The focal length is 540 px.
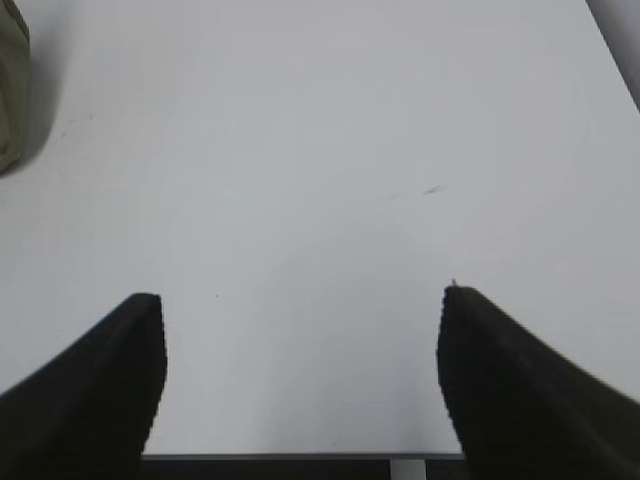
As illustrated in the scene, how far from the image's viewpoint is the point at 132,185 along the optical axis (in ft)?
1.32

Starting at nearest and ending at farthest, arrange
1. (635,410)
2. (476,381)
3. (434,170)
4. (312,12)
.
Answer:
(635,410) < (476,381) < (434,170) < (312,12)

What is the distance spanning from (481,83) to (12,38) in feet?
1.15

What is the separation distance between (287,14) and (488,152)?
0.23 m

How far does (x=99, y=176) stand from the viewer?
1.338 feet

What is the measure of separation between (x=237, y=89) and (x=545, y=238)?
10.45 inches

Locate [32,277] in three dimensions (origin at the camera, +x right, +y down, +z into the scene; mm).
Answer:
(-194, 25, 367)

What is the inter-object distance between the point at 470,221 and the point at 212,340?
7.64 inches

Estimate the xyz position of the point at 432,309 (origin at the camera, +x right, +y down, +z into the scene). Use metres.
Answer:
(0.072, 0.045, 0.353)

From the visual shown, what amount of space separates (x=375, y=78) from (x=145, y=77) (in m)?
0.20

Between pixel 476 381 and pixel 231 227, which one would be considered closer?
pixel 476 381

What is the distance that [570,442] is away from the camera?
69 mm

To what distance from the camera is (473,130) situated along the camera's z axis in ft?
1.40

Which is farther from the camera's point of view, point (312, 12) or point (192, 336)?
point (312, 12)

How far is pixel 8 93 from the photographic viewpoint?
14.56 inches

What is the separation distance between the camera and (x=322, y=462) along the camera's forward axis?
1.040 ft

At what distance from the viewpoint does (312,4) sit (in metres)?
0.50

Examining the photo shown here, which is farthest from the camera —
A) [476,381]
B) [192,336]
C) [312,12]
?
[312,12]

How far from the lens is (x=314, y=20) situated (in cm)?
49.2

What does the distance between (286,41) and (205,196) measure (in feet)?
0.57

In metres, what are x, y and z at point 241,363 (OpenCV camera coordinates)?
(-0.049, 0.076, 0.337)

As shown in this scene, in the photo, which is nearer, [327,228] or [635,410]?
[635,410]

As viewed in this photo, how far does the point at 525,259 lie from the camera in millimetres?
369
